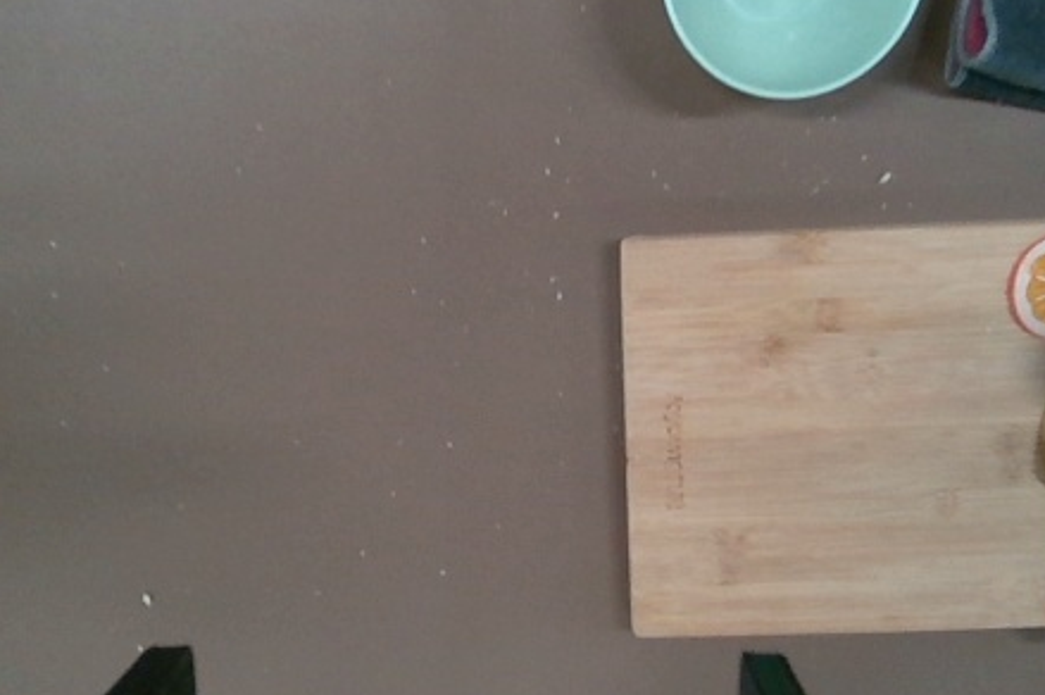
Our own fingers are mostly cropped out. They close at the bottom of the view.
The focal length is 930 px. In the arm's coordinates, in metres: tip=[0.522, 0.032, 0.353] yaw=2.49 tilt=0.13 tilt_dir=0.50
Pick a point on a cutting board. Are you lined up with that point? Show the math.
Cutting board: at (841, 389)
Going straight down, the gripper lands at: (545, 296)
Gap right in the image ≈ 0.161 m
Gap up in the image ≈ -0.049 m
Image right, in the arm's axes = (cos(yaw), sin(yaw)) = (cos(2.49), sin(2.49)) = (-0.795, 0.606)
Image up, in the arm's axes = (-sin(yaw), cos(yaw)) = (-0.606, -0.795)
Move = gap right × image right + gap up × image up = 0.161 × (-0.795, 0.606) + (-0.049) × (-0.606, -0.795) = (-0.098, 0.137) m
Target = tip + move = (0.522, 0.032) + (-0.098, 0.137) = (0.424, 0.169) m
Distance to move = √((-0.098)² + 0.137²) = 0.168 m
Lined up (within 0.02 m)? 0.168 ≥ 0.02, so no
